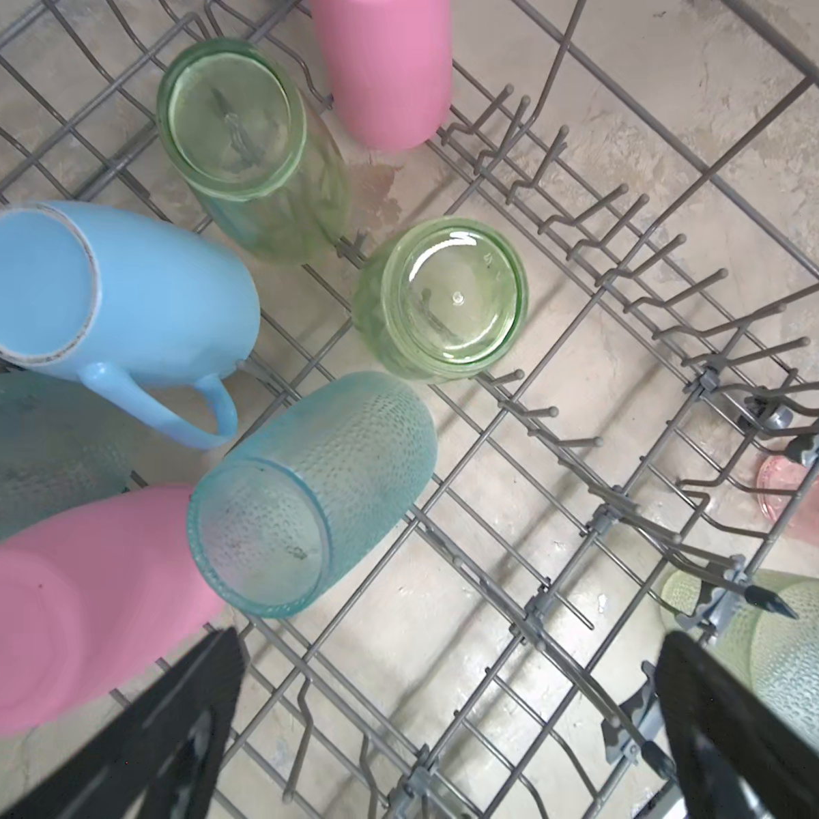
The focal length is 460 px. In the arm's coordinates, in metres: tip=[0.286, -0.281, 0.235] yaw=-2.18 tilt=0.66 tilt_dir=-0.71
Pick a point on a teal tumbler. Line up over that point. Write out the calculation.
Teal tumbler: pixel (297, 504)
Going straight down, the gripper lands at: (414, 543)
Offset right in the image ≈ -0.044 m
Offset up in the image ≈ 0.029 m
Image right, in the arm's axes = (cos(yaw), sin(yaw)) = (cos(-2.18), sin(-2.18)) = (-0.572, -0.820)
Image up, in the arm's axes = (-sin(yaw), cos(yaw)) = (0.820, -0.572)
Move = offset right × image right + offset up × image up = -0.044 × (-0.572, -0.820) + 0.029 × (0.820, -0.572) = (0.049, 0.019) m
Goal = tip + move = (0.286, -0.281) + (0.049, 0.019) = (0.335, -0.262) m
Length of the move = √(0.049² + 0.019²) = 0.053 m
Already lined up (within 0.02 m)? 0.053 ≥ 0.02, so no
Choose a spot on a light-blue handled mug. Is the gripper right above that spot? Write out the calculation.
Light-blue handled mug: pixel (106, 299)
Going straight down, the gripper lands at: (414, 543)
Offset right in the image ≈ -0.123 m
Offset up in the image ≈ 0.101 m
Image right, in the arm's axes = (cos(yaw), sin(yaw)) = (cos(-2.18), sin(-2.18)) = (-0.572, -0.820)
Image up, in the arm's axes = (-sin(yaw), cos(yaw)) = (0.820, -0.572)
Move = offset right × image right + offset up × image up = -0.123 × (-0.572, -0.820) + 0.101 × (0.820, -0.572) = (0.153, 0.043) m
Goal = tip + move = (0.286, -0.281) + (0.153, 0.043) = (0.439, -0.238) m
Length of the move = √(0.153² + 0.043²) = 0.159 m
Lined up (within 0.02 m)? 0.159 ≥ 0.02, so no
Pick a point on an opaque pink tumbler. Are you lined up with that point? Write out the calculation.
Opaque pink tumbler: pixel (60, 612)
Going straight down, the gripper lands at: (414, 543)
Offset right in the image ≈ -0.125 m
Offset up in the image ≈ -0.006 m
Image right, in the arm's axes = (cos(yaw), sin(yaw)) = (cos(-2.18), sin(-2.18)) = (-0.572, -0.820)
Image up, in the arm's axes = (-sin(yaw), cos(yaw)) = (0.820, -0.572)
Move = offset right × image right + offset up × image up = -0.125 × (-0.572, -0.820) + (-0.006) × (0.820, -0.572) = (0.067, 0.106) m
Goal = tip + move = (0.286, -0.281) + (0.067, 0.106) = (0.353, -0.175) m
Length of the move = √(0.067² + 0.106²) = 0.125 m
Lined up (within 0.02 m)? 0.125 ≥ 0.02, so no
